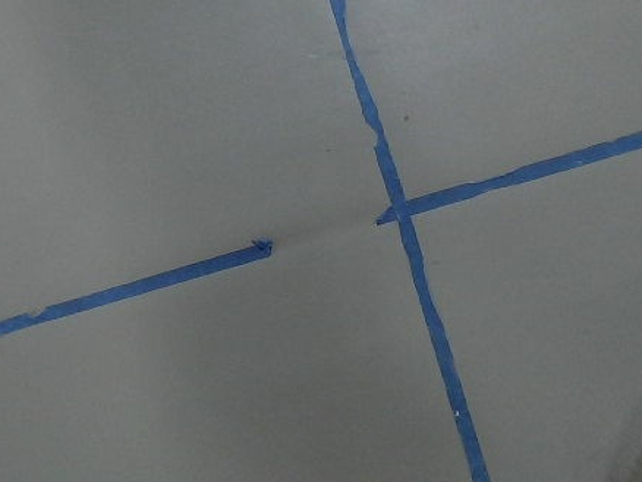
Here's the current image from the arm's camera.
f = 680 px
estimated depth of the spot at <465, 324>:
43.5 cm
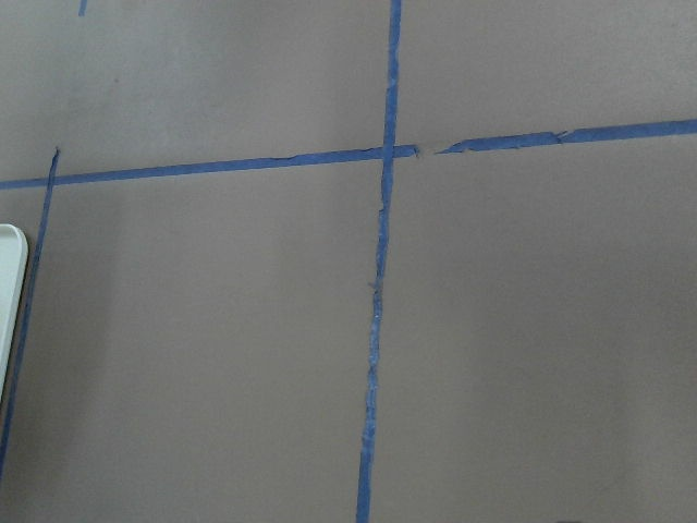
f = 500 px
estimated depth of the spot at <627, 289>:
32.9 cm
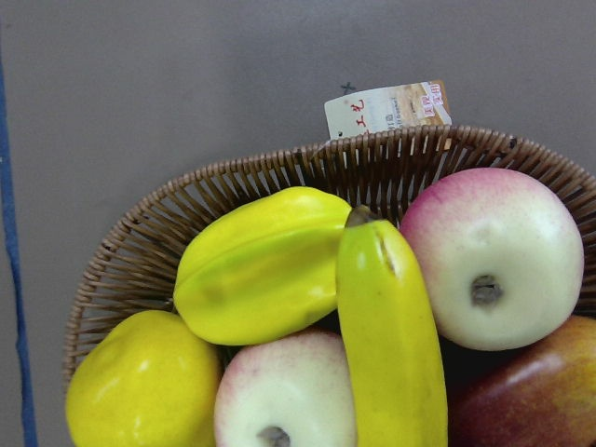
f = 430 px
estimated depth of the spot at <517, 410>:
18.7 cm
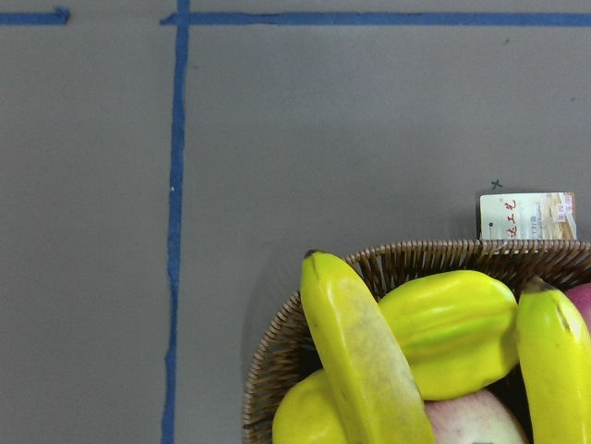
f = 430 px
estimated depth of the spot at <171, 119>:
32.3 cm
